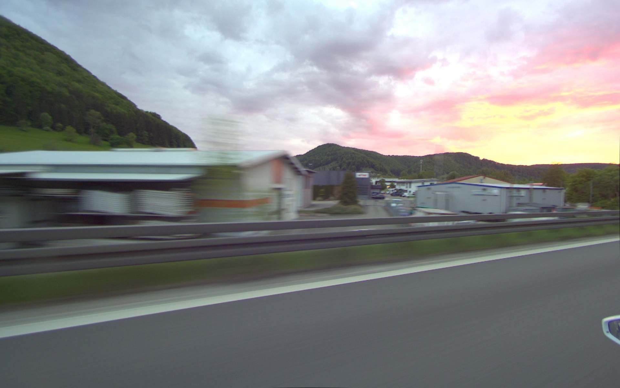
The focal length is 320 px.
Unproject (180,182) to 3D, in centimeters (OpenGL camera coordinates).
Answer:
(-905, 93, -2176)

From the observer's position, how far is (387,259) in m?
7.16

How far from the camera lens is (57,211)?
86.4 feet

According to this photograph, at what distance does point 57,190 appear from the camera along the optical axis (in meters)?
21.9

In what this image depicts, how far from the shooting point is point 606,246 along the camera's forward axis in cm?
994

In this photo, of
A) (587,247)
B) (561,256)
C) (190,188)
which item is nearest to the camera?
(561,256)

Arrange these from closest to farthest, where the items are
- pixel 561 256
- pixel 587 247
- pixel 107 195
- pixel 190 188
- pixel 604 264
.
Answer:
pixel 604 264 < pixel 561 256 < pixel 587 247 < pixel 107 195 < pixel 190 188

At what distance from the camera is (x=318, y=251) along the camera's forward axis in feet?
20.4

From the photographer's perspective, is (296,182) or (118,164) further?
(296,182)

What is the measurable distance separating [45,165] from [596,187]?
99.2 meters

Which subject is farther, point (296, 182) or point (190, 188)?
point (296, 182)

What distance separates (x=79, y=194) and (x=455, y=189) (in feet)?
160

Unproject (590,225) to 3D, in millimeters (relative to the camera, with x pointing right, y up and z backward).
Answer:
(12004, -1193, -13727)

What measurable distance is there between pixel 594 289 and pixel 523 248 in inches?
167

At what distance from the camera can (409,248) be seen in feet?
25.6

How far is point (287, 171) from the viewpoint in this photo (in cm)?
3980

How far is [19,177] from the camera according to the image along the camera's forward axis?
22.3 m

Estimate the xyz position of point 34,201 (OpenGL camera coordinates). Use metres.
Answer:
(-21.35, -0.41, -24.39)

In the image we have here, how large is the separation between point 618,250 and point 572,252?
1827 mm

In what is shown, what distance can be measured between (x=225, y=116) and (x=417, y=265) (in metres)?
6.27

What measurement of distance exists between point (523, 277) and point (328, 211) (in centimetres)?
4861

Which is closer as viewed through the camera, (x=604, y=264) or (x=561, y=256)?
(x=604, y=264)

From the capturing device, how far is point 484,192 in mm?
46973
